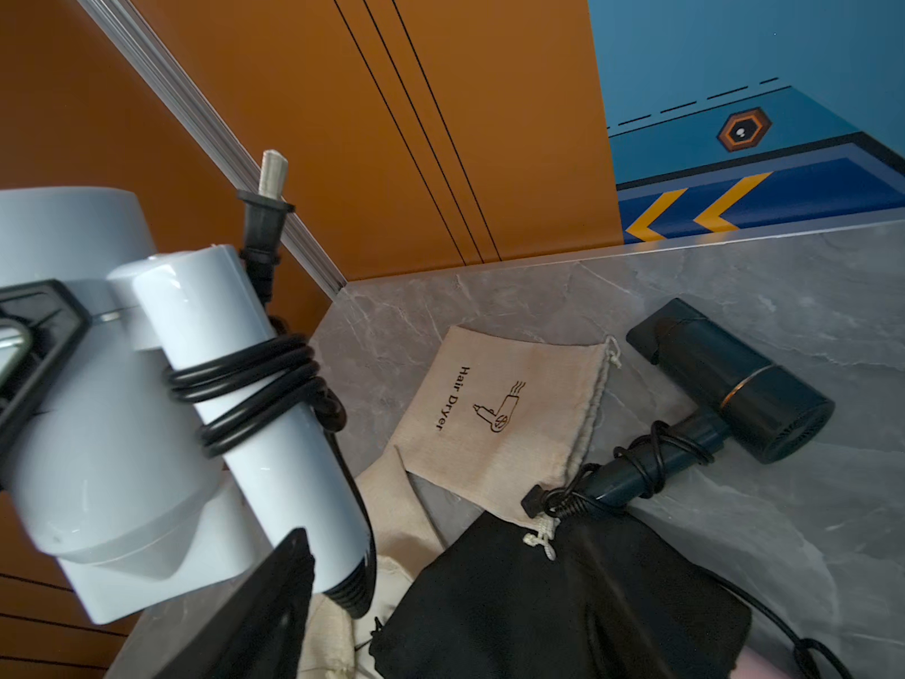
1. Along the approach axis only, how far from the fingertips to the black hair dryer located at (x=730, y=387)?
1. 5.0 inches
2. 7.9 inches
2
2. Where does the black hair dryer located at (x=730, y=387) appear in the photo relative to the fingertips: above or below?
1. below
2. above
2
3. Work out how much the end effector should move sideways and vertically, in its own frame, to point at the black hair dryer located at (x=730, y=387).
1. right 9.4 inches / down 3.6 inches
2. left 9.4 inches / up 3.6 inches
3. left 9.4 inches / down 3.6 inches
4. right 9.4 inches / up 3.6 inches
1
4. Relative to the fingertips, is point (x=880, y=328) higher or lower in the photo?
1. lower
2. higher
2
